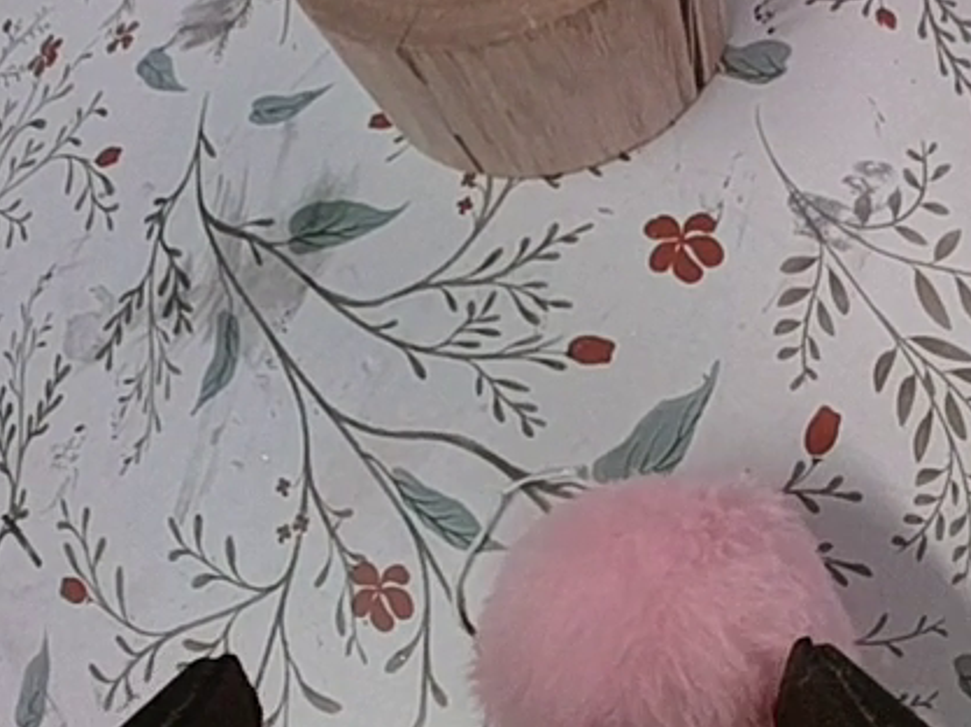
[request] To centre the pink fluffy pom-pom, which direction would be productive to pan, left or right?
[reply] Right.
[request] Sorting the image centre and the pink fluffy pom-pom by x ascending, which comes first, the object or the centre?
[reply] The centre.
